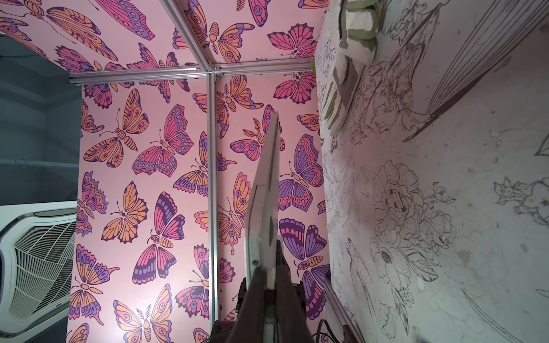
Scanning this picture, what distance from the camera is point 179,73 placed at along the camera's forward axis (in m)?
0.748

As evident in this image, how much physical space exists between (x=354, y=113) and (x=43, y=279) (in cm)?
248.3

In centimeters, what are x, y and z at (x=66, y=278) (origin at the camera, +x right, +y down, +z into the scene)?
(-180.4, 91.4, 170.6)

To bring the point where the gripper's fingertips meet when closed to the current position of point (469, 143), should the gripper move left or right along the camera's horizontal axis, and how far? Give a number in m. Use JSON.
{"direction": "right", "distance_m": 0.157}

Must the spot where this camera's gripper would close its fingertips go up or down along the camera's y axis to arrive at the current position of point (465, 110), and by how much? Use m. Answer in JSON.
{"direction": "up", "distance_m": 0.094}

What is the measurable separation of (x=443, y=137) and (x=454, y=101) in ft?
0.093

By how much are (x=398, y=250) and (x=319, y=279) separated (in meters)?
0.505

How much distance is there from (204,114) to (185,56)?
0.198 meters

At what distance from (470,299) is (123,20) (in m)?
0.855

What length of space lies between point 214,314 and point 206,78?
2.586ft

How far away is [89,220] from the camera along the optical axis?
739mm

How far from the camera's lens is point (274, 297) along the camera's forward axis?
82 mm

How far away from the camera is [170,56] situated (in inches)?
27.19

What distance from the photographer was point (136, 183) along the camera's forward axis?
0.743 metres

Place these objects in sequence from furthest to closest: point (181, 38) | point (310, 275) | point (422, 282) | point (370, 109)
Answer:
point (310, 275)
point (181, 38)
point (370, 109)
point (422, 282)

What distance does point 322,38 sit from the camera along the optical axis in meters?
0.547

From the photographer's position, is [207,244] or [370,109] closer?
[370,109]

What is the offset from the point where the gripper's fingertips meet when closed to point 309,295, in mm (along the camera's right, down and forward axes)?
(138, 366, 580)

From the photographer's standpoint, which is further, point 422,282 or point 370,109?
point 370,109

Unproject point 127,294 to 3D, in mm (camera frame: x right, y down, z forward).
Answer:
(-520, 432, 704)

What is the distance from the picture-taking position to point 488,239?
5.56 inches

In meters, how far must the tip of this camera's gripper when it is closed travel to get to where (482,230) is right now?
0.168

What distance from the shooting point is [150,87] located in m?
0.774

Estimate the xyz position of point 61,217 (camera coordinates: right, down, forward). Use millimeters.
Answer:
(-1846, 412, 1702)

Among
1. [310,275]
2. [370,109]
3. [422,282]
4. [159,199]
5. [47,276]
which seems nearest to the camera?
[422,282]

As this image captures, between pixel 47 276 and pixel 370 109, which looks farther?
pixel 47 276

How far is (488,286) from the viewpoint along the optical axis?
0.143 m
